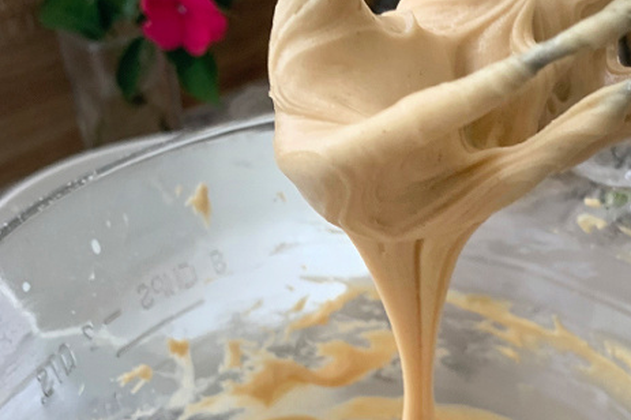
[request] what is distance of the pink flower at x=181, y=17 to the camera
Round it. Write numbers in words.
[reply] Twenty-three inches.
[request] The glass vase at x=109, y=97 and pixel x=507, y=34: which one is nearer to the camera?
[reply] Pixel x=507, y=34.
[request] What depth does the camera see pixel x=210, y=349 at? Round it. Write numbers in words.
[reply] Twenty-one inches.
[request] What's the depth of pixel x=269, y=190 in this frame? Round it. Write numbers in words.
[reply] Twenty-one inches.
